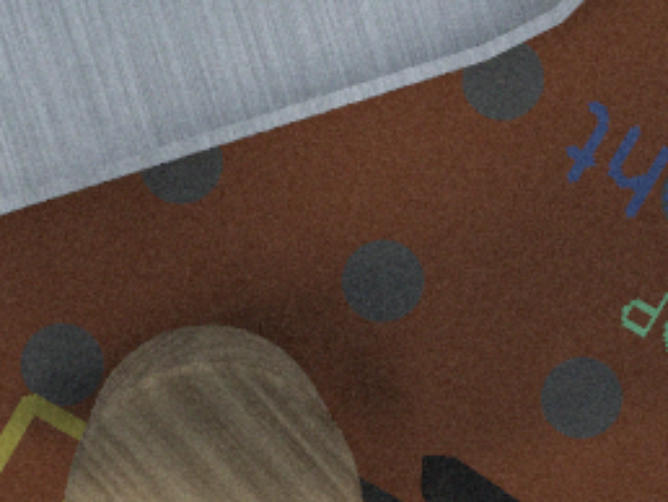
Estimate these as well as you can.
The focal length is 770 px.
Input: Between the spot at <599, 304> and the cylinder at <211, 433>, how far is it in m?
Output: 0.088 m
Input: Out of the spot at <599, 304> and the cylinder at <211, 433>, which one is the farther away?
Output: The spot at <599, 304>
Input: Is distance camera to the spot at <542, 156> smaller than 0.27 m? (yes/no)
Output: Yes
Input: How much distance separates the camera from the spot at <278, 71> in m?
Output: 0.152 m
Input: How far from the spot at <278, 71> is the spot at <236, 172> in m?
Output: 0.022 m
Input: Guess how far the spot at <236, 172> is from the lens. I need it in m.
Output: 0.155 m
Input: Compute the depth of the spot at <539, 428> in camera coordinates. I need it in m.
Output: 0.173 m
